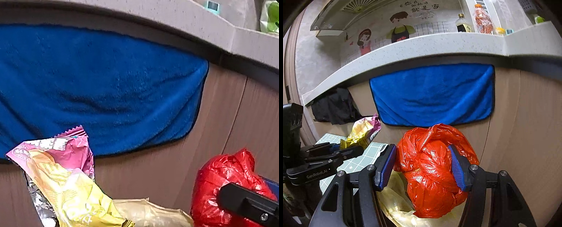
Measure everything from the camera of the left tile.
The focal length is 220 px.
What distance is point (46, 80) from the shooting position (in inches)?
9.11

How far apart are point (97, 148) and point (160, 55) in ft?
0.529

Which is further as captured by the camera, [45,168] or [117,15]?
[117,15]

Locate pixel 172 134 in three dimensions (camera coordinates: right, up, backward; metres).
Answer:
(0.056, -0.034, -0.380)

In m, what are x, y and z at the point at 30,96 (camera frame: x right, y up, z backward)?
(-0.118, 0.023, -0.225)

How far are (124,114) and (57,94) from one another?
0.100 metres

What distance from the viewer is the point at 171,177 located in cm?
44.2

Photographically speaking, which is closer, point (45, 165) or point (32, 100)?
point (45, 165)

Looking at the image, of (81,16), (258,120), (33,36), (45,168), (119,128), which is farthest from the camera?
(258,120)

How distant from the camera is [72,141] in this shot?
0.148 m

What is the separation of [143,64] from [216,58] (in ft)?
0.575

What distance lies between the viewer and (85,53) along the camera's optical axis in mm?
249

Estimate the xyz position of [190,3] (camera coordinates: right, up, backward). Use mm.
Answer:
(81, 163, -291)

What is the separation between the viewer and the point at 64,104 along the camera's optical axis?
0.253 metres

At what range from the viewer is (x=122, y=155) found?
345 millimetres

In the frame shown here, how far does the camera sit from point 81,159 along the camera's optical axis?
0.466ft

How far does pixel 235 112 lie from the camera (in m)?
0.389

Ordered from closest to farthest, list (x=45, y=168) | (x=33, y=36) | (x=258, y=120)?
(x=45, y=168)
(x=33, y=36)
(x=258, y=120)

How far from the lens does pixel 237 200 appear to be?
0.447 ft

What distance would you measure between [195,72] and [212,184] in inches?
9.48

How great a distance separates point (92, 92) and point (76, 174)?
16.0cm

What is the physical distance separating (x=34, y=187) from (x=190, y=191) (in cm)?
41.7

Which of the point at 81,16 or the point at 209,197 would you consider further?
the point at 81,16
